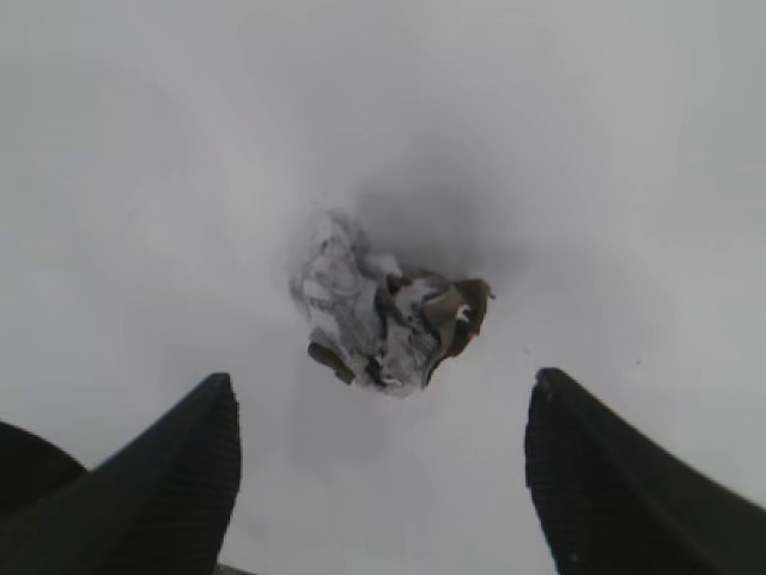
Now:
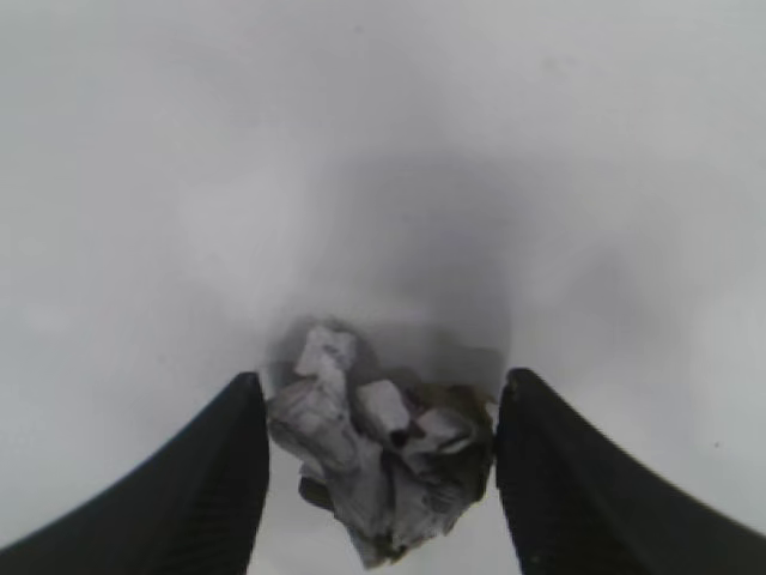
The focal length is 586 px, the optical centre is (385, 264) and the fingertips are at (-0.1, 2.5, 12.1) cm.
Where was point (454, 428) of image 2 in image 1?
[437, 288]
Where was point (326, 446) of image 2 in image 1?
[334, 279]
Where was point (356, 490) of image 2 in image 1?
[357, 311]
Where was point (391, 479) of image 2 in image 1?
[385, 323]
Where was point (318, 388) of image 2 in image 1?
[330, 241]
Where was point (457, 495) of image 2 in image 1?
[435, 346]
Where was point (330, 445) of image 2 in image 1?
[338, 277]
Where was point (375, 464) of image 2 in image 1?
[372, 296]
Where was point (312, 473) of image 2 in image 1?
[322, 335]
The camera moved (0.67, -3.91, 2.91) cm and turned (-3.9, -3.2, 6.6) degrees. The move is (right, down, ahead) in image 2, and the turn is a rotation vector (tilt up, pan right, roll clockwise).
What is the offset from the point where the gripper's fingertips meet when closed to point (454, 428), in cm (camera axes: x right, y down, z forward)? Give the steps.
In image 1: (437, 288)
Lens distortion: small
With the camera's turn undone = (437, 288) rotated by (3.9, 3.2, -6.6) degrees = (470, 240)
Disparity in y = 240 − 428 = -188 px
Pixels from centre = 240 − 264 = -24 px
Depth = (focal length × move down − pixels from centre × move ahead) ÷ disparity = (586 × (-3.91) − (-24) × 2.91) ÷ (-188) = (-2291.26 − (-69.84)) ÷ (-188) = -2221.42 ÷ (-188) = 11.8 cm
Right of the camera = (x − centre x) × depth ÷ focal length = (454 − 385) × 11.8 ÷ 586 = 1.4 cm
Down from the camera = (y − centre y) × depth ÷ focal length = (428 − 264) × 11.8 ÷ 586 = 3.3 cm
Offset = (right, down, depth) − fingertips = (1.4, 3.3, 11.8) − (-0.1, 2.5, 12.1) = (1.5, 0.8, -0.3) cm
Between the fingers? yes
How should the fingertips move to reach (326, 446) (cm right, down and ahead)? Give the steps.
In image 1: (334, 279)
Lens distortion: small
With the camera's turn undone = (334, 279) rotated by (3.9, 3.2, -6.6) degrees = (367, 243)
Disparity in y = 243 − 446 = -203 px
Pixels from centre = 243 − 264 = -21 px
Depth = (focal length × move down − pixels from centre × move ahead) ÷ disparity = (586 × (-3.91) − (-21) × 2.91) ÷ (-203) = (-2291.26 − (-61.11)) ÷ (-203) = -2230.15 ÷ (-203) = 11.0 cm
Right of the camera = (x − centre x) × depth ÷ focal length = (326 − 385) × 11.0 ÷ 586 = -1.1 cm
Down from the camera = (y − centre y) × depth ÷ focal length = (446 − 264) × 11.0 ÷ 586 = 3.4 cm
Offset = (right, down, depth) − fingertips = (-1.1, 3.4, 11.0) − (-0.1, 2.5, 12.1) = (-1.0, 0.9, -1.1) cm
Between the fingers? yes
